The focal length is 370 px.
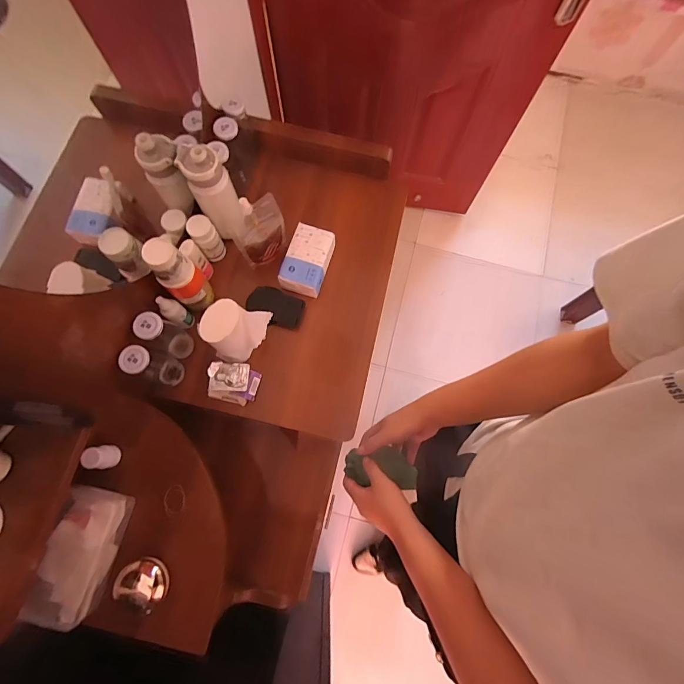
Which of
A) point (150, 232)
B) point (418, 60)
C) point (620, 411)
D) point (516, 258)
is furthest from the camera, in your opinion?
point (516, 258)

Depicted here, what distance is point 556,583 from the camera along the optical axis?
0.307 meters

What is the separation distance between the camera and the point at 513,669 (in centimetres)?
35.5

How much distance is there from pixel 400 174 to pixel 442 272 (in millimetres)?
465

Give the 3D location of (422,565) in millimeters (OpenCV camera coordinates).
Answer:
(95, 265, 437)

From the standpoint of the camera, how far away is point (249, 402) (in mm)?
773

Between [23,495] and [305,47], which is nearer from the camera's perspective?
[23,495]

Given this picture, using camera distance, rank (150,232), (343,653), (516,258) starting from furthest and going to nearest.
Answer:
(516,258) > (343,653) > (150,232)

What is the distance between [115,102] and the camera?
89.5cm

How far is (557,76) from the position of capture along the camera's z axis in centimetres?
169.0

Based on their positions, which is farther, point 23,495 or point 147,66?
point 147,66

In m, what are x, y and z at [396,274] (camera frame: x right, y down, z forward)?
(0.247, -0.306, 1.680)

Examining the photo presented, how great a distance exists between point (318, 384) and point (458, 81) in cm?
100.4

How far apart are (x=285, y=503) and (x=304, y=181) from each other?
837 mm

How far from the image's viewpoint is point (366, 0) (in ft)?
3.061

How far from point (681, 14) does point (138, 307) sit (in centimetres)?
218.1

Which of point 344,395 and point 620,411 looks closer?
point 620,411

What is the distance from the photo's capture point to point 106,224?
83.3 centimetres

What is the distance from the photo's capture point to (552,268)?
1604mm

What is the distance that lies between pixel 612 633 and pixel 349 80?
1448 mm

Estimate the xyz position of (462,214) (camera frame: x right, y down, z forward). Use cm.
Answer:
(52.8, -55.8, 161.4)

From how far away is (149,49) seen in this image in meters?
1.214

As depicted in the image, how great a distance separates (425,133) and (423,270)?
560 millimetres
